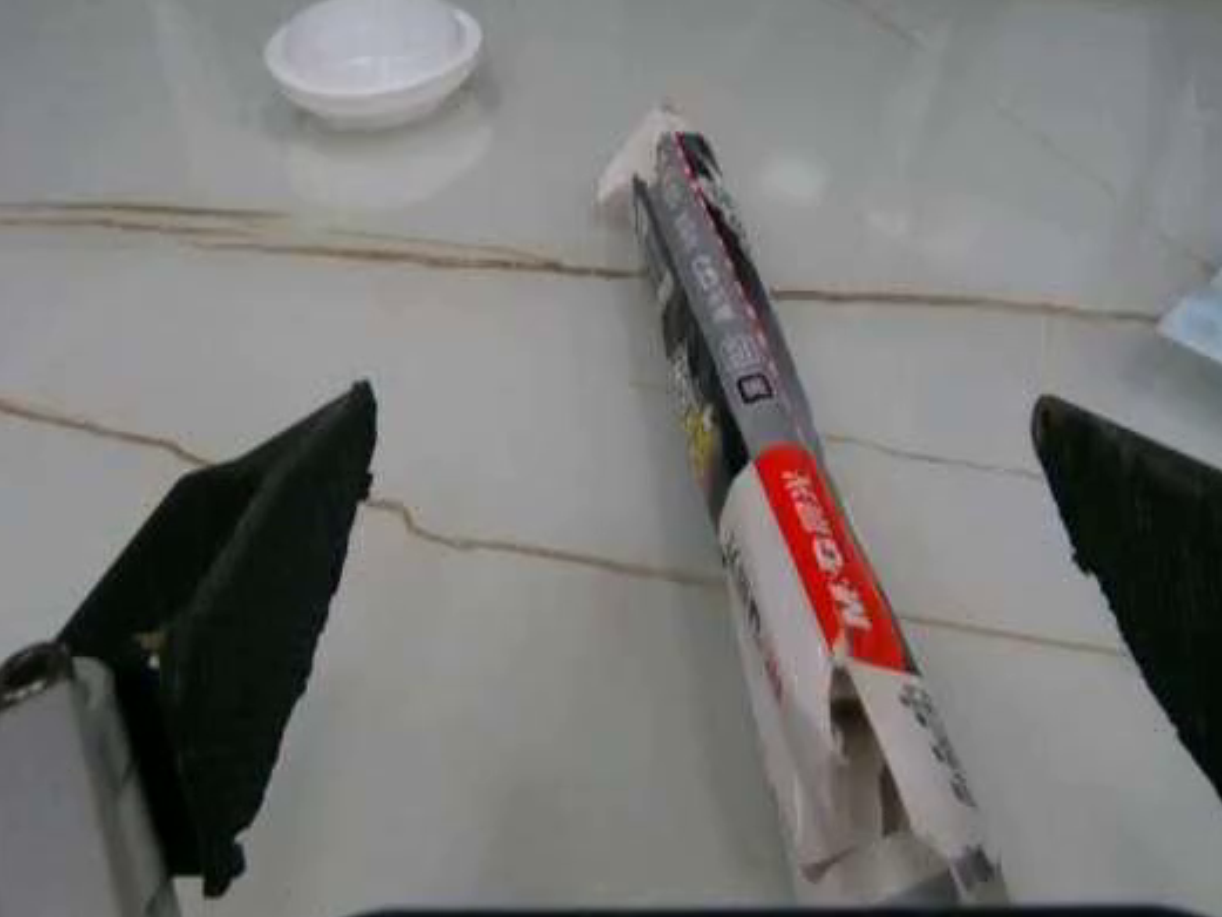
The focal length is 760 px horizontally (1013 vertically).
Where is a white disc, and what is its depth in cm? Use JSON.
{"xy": [376, 57], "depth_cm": 37.0}
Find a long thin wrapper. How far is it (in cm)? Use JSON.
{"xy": [782, 547], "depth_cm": 13.8}
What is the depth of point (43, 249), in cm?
27.2
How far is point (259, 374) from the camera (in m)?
0.224
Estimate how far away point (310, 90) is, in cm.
31.6
